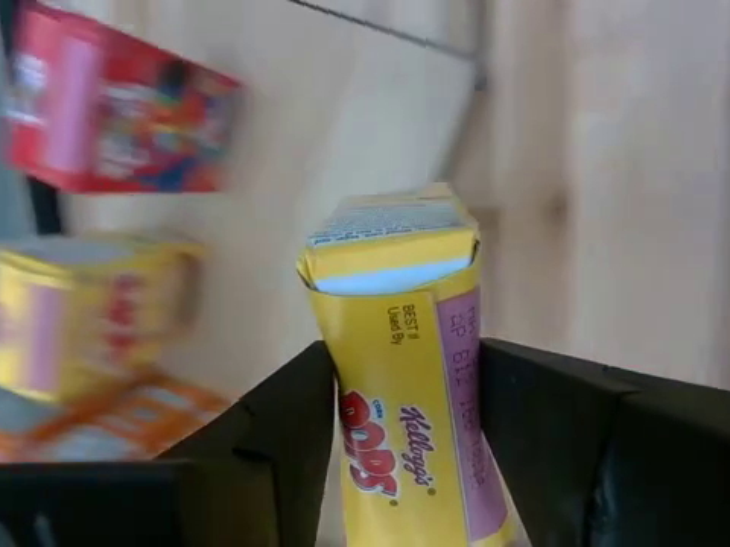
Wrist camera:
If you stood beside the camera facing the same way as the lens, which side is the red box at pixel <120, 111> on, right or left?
Left

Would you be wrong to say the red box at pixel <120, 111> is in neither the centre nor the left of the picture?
Yes

